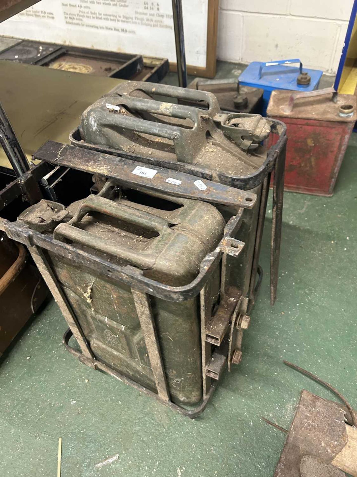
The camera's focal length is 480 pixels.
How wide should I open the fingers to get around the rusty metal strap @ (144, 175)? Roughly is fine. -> 4 cm.
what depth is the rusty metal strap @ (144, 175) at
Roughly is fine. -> 81 cm.
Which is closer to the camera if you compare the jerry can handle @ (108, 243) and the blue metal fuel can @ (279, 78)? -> The jerry can handle.
